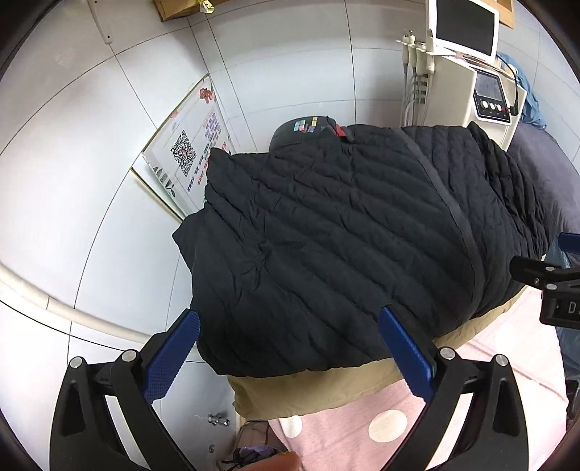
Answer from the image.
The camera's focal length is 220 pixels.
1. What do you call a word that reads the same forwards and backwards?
A palindrome
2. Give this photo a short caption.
Gripper over dark quilted fabric
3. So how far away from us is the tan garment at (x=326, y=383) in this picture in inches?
Its depth is about 7.2 inches.
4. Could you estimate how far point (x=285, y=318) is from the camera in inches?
6.4 inches from the camera.
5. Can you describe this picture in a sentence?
A black quilted item lies over tan fabric between black gripper fingers with blue pads, with white tiled walls, a sign with a QR code and a white machine with a screen behind it.
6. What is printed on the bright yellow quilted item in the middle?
The quilted item in the middle is black, not yellow.
